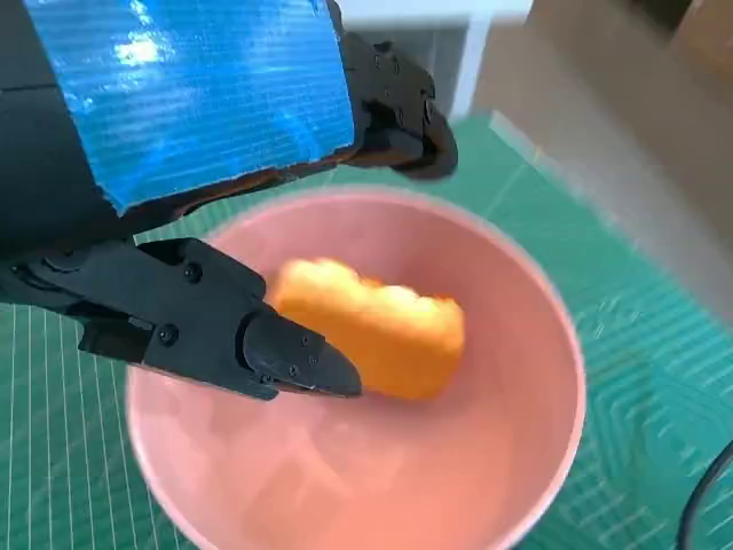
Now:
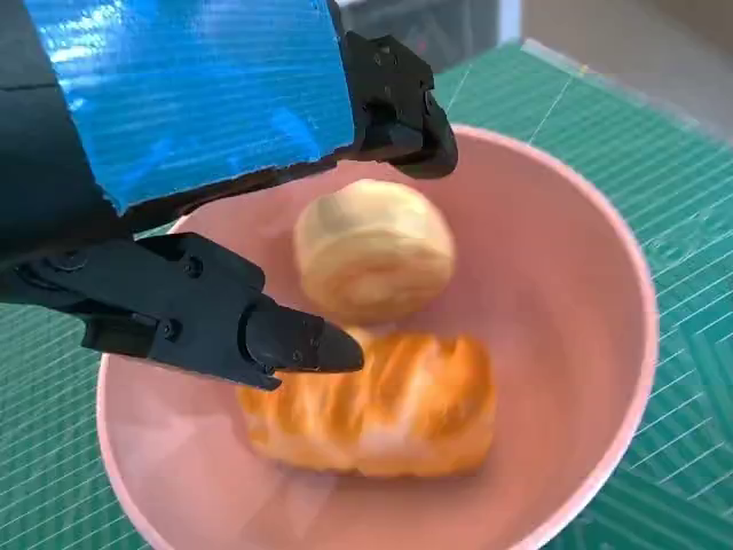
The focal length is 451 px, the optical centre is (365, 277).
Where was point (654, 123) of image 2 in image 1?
[585, 217]
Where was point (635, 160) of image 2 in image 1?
[568, 248]
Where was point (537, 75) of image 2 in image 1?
[497, 153]
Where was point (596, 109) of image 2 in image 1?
[542, 195]
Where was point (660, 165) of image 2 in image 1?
[587, 255]
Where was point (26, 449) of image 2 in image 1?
out of view
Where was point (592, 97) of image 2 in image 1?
[540, 184]
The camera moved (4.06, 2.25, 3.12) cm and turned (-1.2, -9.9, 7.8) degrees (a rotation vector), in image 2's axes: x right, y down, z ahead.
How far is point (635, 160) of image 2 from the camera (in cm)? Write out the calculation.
In image 1: (568, 248)
Lens distortion: small
Without the rotation = (568, 248) rotated by (1.2, 9.9, -7.8) degrees = (664, 199)
Shift in y = 199 − 160 = 39 px
Pixels from centre = 199 − 277 = -78 px
Depth = (focal length × move down − pixels from centre × move ahead) ÷ shift = (451 × 2.25 − (-78) × 3.12) ÷ 39 = (1014.75 − (-243.36)) ÷ 39 = 1258.11 ÷ 39 = 32.3 cm
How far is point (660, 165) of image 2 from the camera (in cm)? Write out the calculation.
In image 1: (587, 255)
Lens distortion: small
Without the rotation = (587, 255) rotated by (1.2, 9.9, -7.8) degrees = (688, 204)
Shift in y = 204 − 165 = 39 px
Pixels from centre = 204 − 277 = -73 px
Depth = (focal length × move down − pixels from centre × move ahead) ÷ shift = (451 × 2.25 − (-73) × 3.12) ÷ 39 = (1014.75 − (-227.76)) ÷ 39 = 1242.51 ÷ 39 = 31.9 cm
